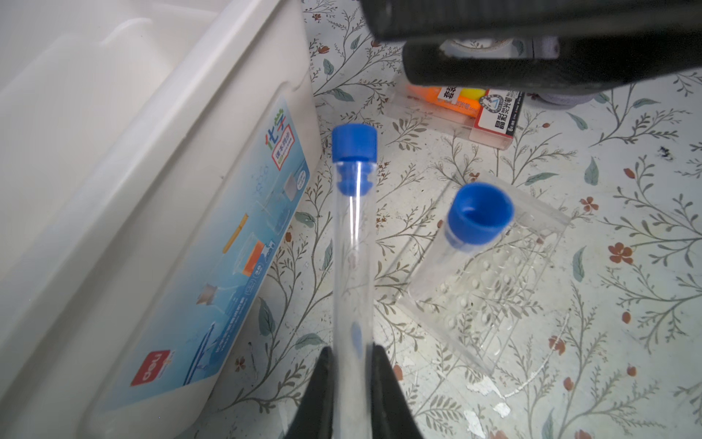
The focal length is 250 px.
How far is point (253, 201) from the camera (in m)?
0.17
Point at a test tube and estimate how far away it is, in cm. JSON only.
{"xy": [354, 139], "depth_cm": 7.7}
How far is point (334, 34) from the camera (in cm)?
36.1
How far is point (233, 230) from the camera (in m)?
0.16
